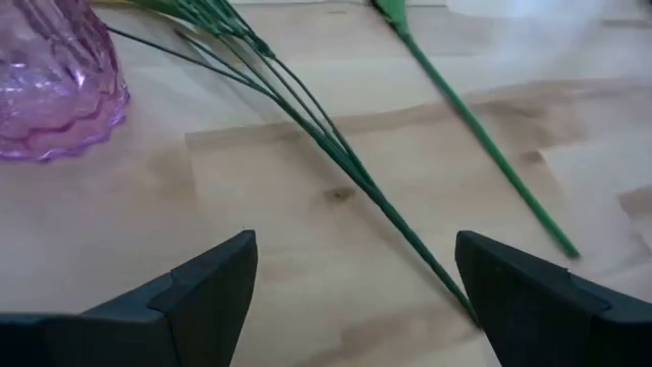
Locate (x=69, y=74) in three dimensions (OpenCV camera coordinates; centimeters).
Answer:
(-9.8, -4.2, 12.3)

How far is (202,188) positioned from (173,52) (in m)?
0.082

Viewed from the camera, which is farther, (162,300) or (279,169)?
(279,169)

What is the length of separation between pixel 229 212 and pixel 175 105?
0.063m

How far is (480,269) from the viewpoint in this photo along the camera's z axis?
0.092 metres

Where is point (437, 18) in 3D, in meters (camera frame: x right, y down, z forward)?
(0.086, -0.133, 0.260)

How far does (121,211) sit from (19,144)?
4.6 cm

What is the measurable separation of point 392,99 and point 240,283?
157mm

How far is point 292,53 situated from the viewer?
0.201 metres

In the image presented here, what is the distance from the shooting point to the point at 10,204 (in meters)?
0.126

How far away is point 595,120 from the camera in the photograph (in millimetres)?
260

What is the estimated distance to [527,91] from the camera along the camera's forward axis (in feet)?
0.827

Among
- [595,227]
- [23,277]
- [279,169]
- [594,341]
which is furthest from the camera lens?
[595,227]

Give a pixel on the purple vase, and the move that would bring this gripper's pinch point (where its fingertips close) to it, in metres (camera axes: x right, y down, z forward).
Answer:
(49, 90), offset (-0.112, -0.054, 0.010)

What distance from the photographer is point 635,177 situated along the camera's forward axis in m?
0.242

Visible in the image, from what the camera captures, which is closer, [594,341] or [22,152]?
[594,341]

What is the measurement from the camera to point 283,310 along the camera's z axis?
5.40 inches

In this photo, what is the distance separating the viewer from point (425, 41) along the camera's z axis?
243 mm
